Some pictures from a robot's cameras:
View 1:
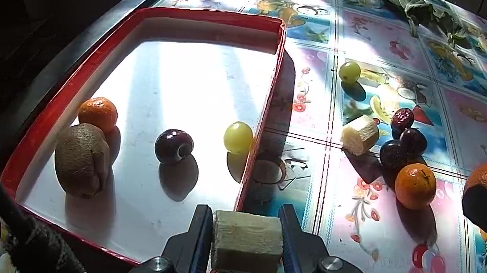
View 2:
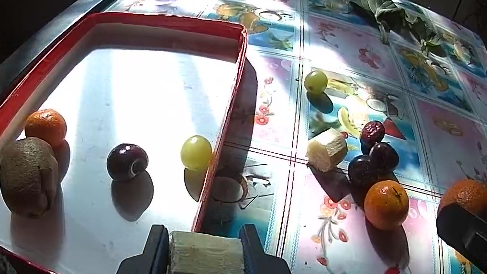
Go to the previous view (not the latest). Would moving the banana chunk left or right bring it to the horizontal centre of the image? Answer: left
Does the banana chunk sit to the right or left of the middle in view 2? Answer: right
